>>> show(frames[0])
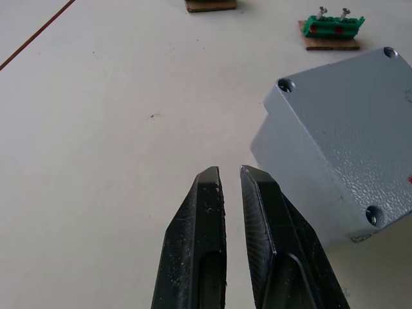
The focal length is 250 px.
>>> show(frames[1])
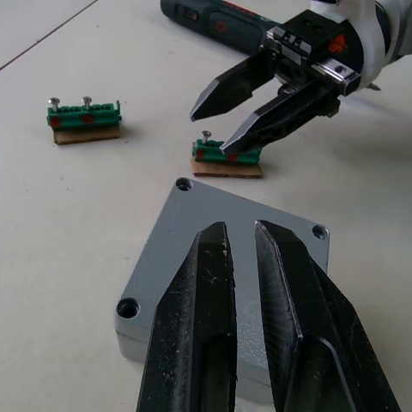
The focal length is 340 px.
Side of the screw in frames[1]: left.
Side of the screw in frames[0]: right.
